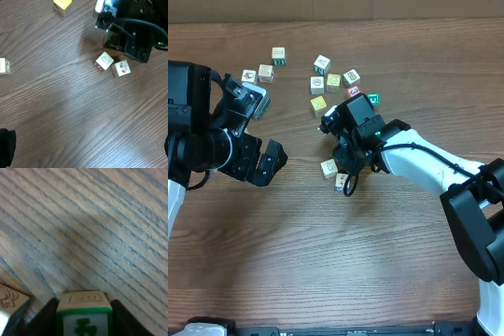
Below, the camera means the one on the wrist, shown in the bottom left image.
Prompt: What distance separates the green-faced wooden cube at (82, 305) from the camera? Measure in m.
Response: about 0.079 metres

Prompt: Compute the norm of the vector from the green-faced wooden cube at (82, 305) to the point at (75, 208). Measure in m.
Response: about 0.066 metres

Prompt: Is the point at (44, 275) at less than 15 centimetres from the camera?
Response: yes

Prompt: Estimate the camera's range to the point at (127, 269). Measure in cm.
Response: about 10.8 centimetres

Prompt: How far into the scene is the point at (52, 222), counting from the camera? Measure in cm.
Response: about 10.7 centimetres

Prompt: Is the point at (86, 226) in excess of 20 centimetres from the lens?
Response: no

